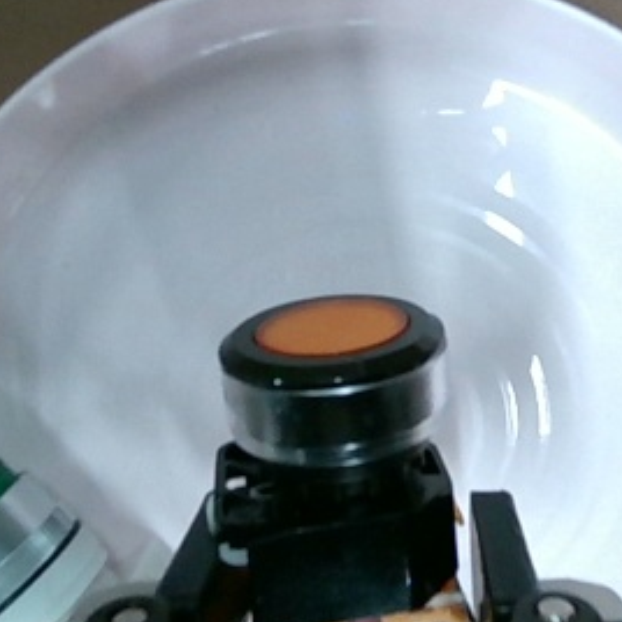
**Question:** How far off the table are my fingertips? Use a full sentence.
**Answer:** To bring its tips level with the table, the hand must descend 1 inch.

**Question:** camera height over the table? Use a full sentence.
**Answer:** The lens's height over the table is 7 inches.

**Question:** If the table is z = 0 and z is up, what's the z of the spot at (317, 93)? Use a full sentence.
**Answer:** Relative to the table, the height of the spot at (317, 93) is 0 inches.

